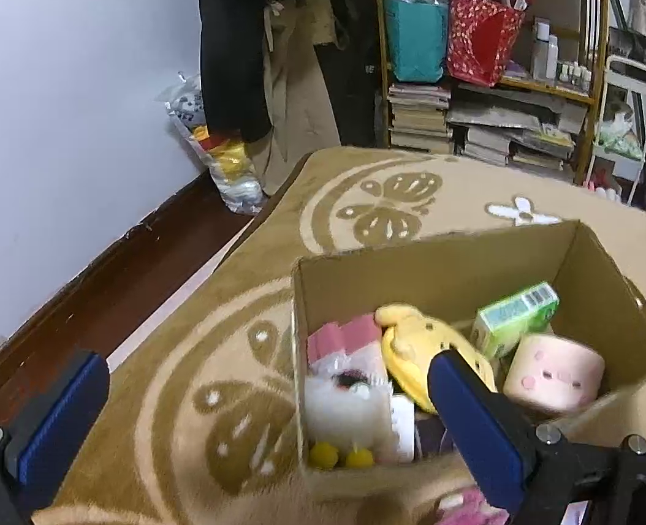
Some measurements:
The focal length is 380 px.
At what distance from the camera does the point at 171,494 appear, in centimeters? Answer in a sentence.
The z-distance from the camera to the point at 171,494 is 24.1 centimeters.

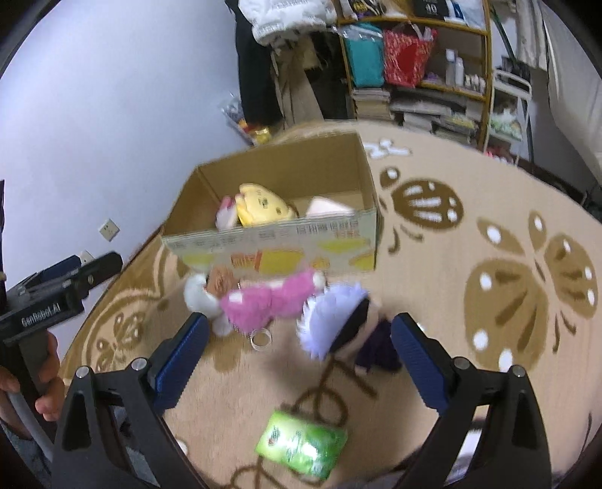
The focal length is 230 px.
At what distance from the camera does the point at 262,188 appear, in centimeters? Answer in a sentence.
The z-distance from the camera to the point at 262,188 is 33.9 centimeters.

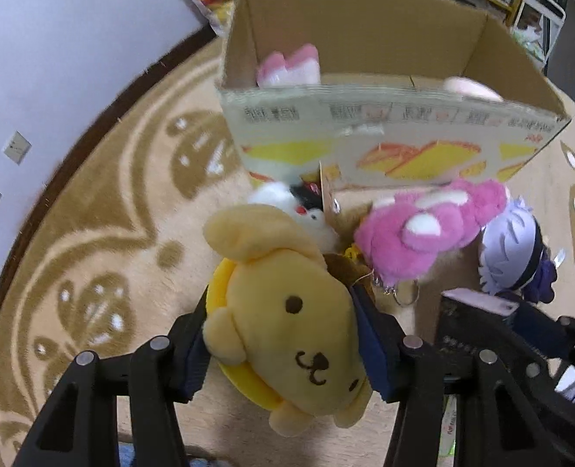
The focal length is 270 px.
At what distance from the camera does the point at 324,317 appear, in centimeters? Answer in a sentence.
The z-distance from the camera to the point at 324,317 is 9.0 centimeters.

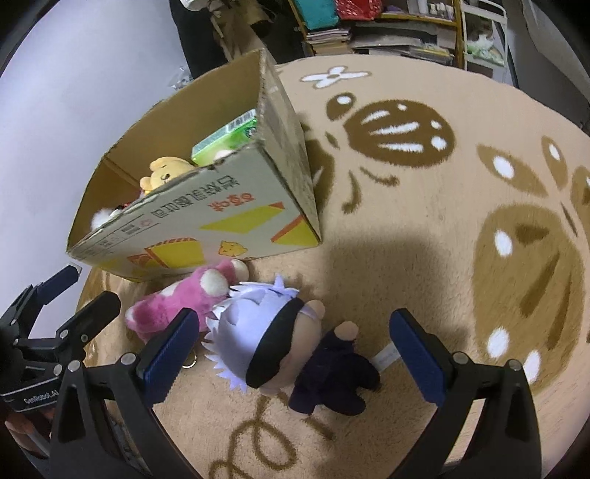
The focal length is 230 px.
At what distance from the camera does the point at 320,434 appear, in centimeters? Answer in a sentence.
The z-distance from the camera to the point at 320,434 is 11.9 centimeters.

